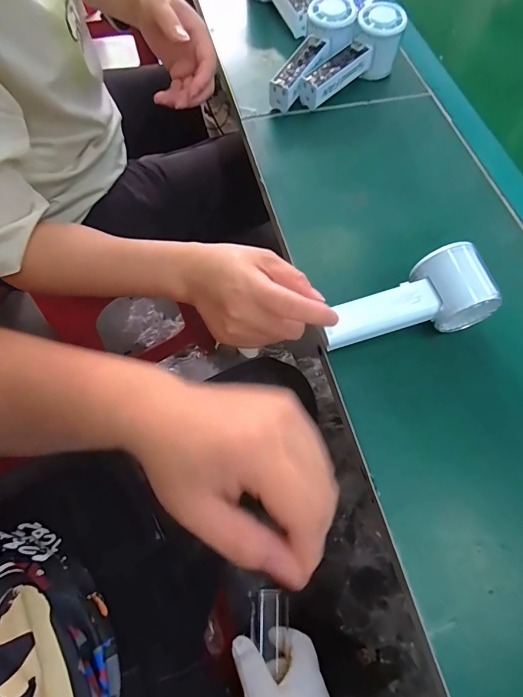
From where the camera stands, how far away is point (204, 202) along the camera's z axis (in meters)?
0.581

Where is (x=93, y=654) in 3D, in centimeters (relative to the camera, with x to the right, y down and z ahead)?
(-12.7, 23.1, 29.7)

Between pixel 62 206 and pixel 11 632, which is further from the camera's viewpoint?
pixel 62 206

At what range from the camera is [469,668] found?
366 millimetres

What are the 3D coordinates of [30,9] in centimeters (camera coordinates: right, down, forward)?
(-19.8, -29.1, 33.7)

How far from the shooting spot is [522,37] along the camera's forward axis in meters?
1.666

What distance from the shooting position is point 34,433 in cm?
31.3

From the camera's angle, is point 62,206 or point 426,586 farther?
point 62,206

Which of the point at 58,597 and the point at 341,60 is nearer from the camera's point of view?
the point at 58,597

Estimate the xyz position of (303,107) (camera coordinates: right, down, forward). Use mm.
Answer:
(51, -294, 480)

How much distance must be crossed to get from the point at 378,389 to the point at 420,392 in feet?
0.155

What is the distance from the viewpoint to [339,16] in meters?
0.464

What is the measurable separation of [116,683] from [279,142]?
547mm

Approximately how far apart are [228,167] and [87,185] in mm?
196

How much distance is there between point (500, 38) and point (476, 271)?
210.8 cm

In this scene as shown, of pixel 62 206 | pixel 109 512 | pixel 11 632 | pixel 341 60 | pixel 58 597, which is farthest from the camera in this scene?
pixel 62 206

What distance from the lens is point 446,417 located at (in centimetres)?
44.5

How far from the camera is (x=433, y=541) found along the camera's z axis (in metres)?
0.425

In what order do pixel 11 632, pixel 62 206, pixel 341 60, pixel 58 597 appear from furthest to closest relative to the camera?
pixel 62 206
pixel 341 60
pixel 58 597
pixel 11 632

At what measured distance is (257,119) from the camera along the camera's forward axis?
1.564 feet

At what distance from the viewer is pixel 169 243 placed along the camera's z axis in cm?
36.7

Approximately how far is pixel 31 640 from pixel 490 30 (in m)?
2.481

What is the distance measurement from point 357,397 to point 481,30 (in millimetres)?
2199
